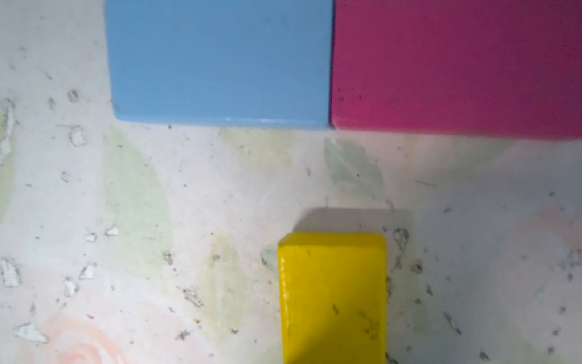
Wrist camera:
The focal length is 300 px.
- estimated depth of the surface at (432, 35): 7 cm
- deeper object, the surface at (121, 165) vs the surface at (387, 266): the surface at (121, 165)
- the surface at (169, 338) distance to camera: 11 cm
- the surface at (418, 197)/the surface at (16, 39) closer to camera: the surface at (418, 197)
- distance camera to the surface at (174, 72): 8 cm
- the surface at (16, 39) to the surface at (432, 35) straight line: 13 cm
